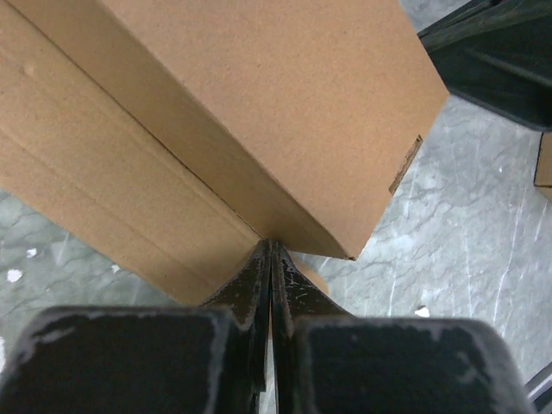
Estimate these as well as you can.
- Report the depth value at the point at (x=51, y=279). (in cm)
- Around 11.7 cm.
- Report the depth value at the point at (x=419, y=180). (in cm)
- Around 22.5 cm.
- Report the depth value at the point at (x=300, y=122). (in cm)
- Around 10.8 cm.
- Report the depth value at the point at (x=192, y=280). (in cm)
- Around 14.1 cm.
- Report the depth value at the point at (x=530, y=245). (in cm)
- Around 32.0 cm.
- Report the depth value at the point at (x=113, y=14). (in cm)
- Around 7.9 cm.
